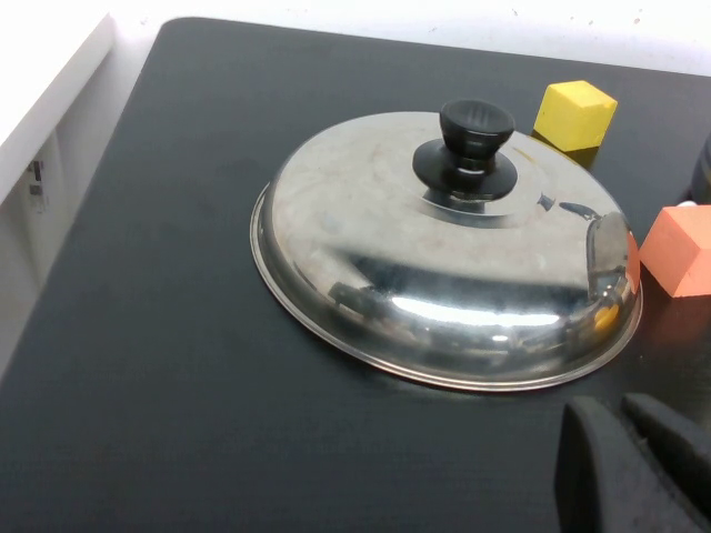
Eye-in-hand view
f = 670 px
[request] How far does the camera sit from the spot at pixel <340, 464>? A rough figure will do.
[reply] 26 centimeters
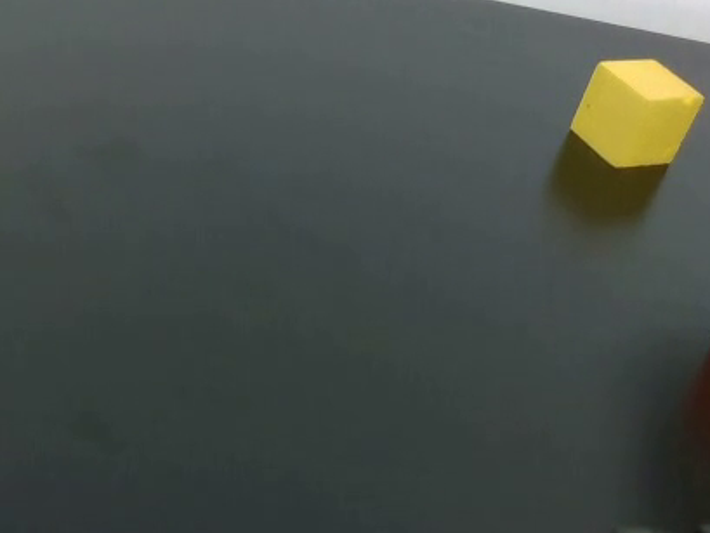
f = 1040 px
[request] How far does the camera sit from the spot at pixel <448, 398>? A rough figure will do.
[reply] 34 centimeters
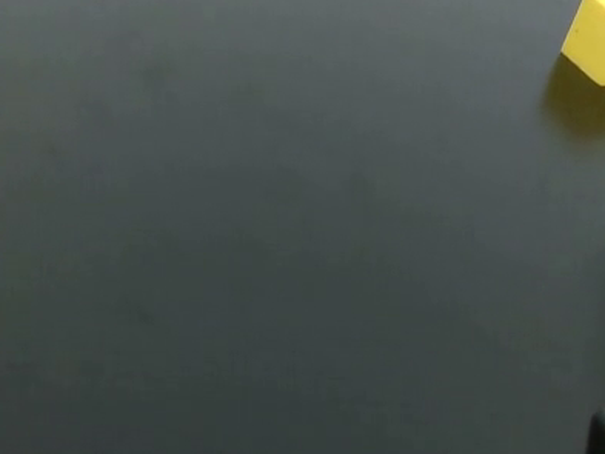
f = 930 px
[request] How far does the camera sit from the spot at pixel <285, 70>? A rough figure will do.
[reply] 43 centimeters
